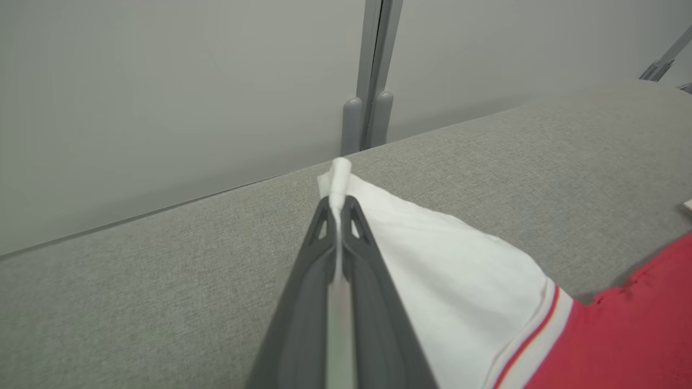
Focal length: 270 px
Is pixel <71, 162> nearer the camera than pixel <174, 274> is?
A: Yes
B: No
B

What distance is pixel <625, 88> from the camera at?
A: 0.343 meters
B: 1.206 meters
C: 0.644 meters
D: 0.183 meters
A

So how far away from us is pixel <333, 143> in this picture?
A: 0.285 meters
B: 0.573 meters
B

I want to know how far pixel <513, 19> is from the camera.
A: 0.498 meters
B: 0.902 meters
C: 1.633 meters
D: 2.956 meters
A

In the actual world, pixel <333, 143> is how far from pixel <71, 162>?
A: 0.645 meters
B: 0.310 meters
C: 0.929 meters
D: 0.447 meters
D

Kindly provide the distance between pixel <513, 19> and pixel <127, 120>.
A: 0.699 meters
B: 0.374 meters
A

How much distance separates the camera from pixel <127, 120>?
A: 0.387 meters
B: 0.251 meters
A

